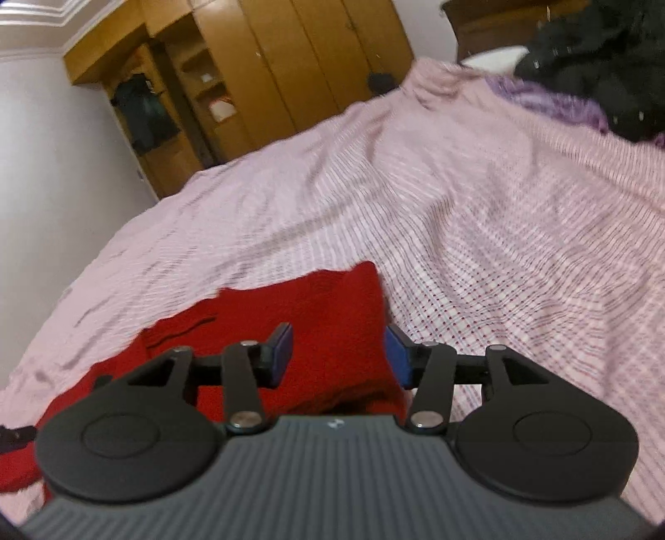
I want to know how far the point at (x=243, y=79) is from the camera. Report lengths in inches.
88.0in

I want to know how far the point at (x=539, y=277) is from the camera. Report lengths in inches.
8.3in

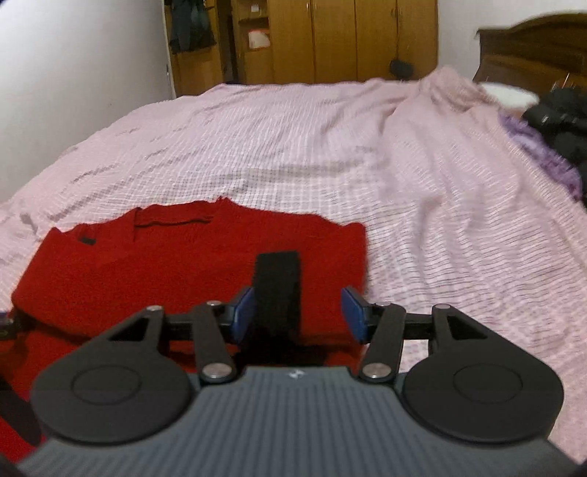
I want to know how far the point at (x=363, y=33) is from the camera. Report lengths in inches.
79.0in

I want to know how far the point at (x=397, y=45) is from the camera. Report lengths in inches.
80.0in

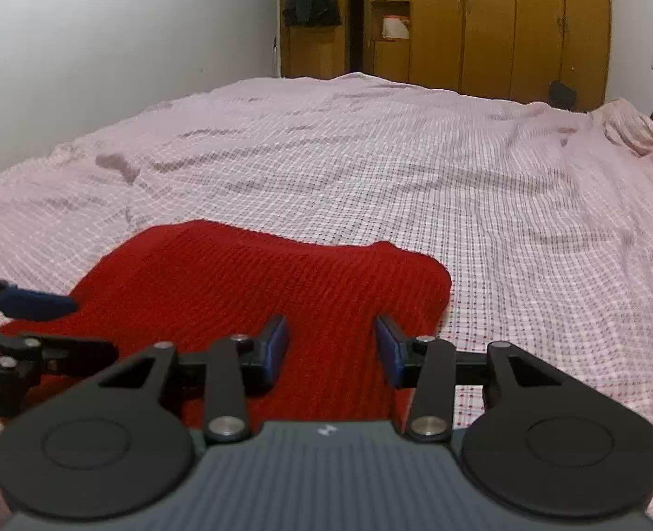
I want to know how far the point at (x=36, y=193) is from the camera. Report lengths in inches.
18.0in

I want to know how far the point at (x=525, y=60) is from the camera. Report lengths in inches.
75.9in

